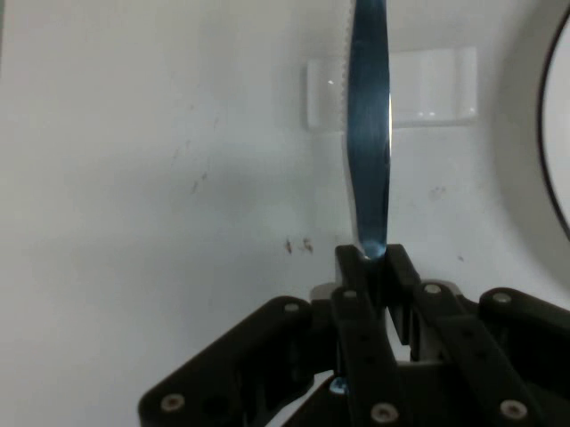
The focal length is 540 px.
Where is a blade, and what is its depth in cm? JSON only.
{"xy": [369, 124], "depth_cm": 17.6}
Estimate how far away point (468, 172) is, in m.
0.24
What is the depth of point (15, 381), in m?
0.30
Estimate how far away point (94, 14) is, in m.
0.29
